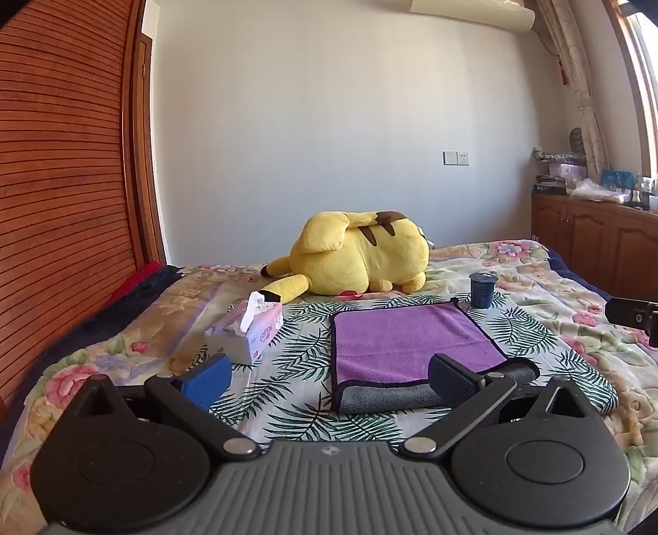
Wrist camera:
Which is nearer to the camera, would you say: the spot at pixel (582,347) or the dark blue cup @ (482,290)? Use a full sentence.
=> Of the spot at pixel (582,347) and the dark blue cup @ (482,290), the camera is closer to the spot at pixel (582,347).
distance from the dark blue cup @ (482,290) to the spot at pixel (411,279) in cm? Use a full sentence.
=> The dark blue cup @ (482,290) and the spot at pixel (411,279) sit about 22.9 centimetres from each other.
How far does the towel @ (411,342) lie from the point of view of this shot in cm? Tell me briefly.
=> The camera is separated from the towel @ (411,342) by 49.0 centimetres.
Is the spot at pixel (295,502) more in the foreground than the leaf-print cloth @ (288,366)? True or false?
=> true
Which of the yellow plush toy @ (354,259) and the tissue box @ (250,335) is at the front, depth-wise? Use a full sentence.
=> Of the tissue box @ (250,335) and the yellow plush toy @ (354,259), the one nearer the lens is the tissue box.
